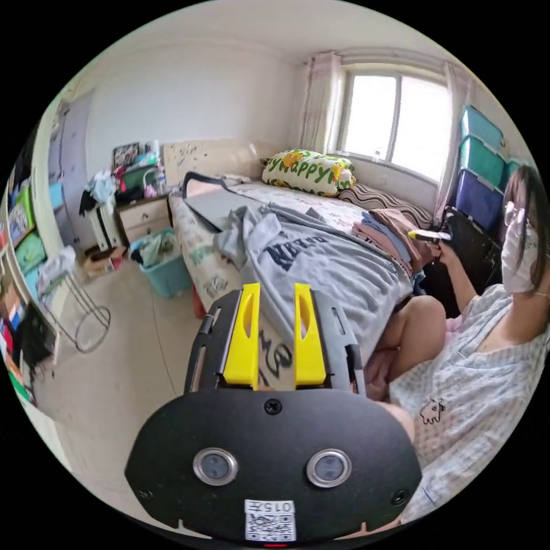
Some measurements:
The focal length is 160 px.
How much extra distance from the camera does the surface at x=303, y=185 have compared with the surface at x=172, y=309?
2.5 ft.
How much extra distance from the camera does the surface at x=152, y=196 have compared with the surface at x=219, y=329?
3.9 ft.
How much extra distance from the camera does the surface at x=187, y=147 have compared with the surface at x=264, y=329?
3.7 ft.
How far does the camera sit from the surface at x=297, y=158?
5.2 ft.
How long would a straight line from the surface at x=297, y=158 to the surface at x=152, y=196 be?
5.5 ft.
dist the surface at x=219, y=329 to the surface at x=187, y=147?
8.0 ft.
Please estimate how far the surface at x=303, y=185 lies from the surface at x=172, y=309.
5.8 ft.
